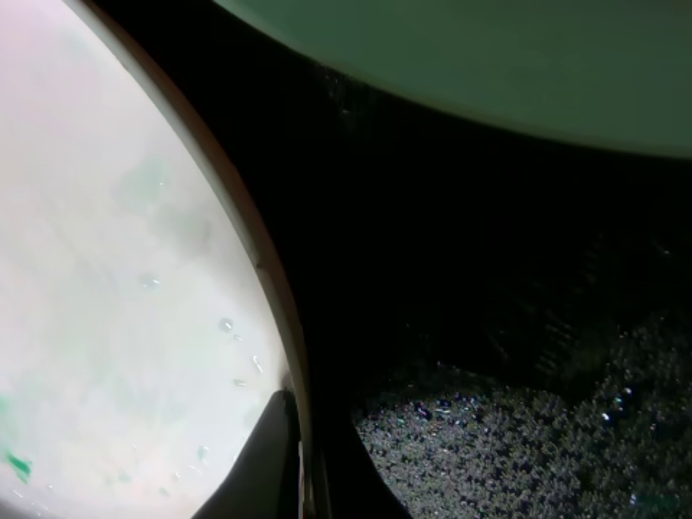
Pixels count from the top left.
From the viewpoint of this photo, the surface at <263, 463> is 6.4 cm away.
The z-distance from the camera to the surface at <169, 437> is 11.1 cm.
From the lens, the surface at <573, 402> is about 8.8 cm away.
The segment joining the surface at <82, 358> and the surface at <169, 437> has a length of 2.9 cm.
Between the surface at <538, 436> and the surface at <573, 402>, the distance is 1.0 cm.
